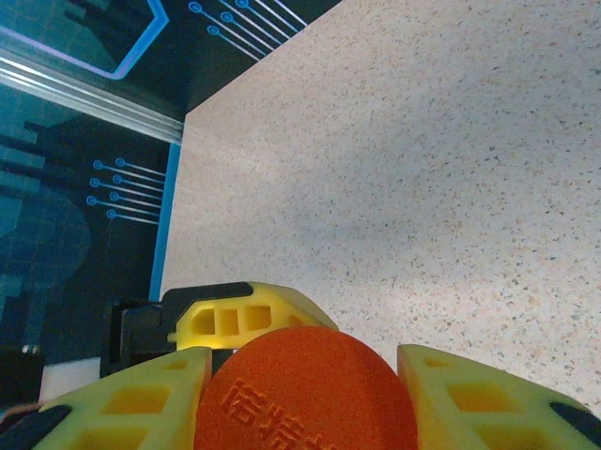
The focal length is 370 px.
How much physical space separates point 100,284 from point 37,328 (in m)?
0.121

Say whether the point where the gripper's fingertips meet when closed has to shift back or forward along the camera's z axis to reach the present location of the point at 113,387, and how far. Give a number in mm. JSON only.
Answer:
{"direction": "back", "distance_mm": 23}

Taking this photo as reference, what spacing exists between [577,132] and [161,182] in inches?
29.49

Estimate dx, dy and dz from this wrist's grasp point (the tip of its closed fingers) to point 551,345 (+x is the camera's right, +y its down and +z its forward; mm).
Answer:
(160, 41, 142)

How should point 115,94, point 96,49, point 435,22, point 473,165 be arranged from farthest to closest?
point 115,94 > point 96,49 > point 435,22 > point 473,165

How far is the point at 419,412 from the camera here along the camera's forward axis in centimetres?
7.7

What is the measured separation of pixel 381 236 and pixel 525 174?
0.426ft

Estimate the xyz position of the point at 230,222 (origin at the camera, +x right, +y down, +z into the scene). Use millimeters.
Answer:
(-108, -9, 557)

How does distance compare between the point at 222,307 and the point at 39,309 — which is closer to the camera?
the point at 222,307

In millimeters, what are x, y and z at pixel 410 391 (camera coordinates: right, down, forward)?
(24, 36, 81)

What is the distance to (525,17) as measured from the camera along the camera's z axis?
290 millimetres

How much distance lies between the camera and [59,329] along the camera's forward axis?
2.110 feet

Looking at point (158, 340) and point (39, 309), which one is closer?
point (158, 340)

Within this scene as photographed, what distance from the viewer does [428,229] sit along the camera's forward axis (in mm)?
316

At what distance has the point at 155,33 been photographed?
1.808ft

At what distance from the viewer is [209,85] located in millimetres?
670

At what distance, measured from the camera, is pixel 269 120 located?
1.749ft

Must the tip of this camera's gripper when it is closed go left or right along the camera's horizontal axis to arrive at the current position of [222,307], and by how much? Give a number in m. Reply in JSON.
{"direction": "left", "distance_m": 0.034}

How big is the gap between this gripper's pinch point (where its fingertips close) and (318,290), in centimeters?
30.6

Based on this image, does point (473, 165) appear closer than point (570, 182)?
No

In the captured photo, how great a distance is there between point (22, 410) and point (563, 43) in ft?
1.216

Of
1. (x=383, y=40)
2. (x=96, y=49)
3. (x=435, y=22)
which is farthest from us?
(x=96, y=49)

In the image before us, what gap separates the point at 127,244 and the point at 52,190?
0.163m

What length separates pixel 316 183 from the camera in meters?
0.433

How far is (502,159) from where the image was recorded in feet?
0.923

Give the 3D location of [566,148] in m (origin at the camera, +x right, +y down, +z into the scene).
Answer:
(0.183, -0.056, 0.252)

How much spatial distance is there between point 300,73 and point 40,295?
57.2 centimetres
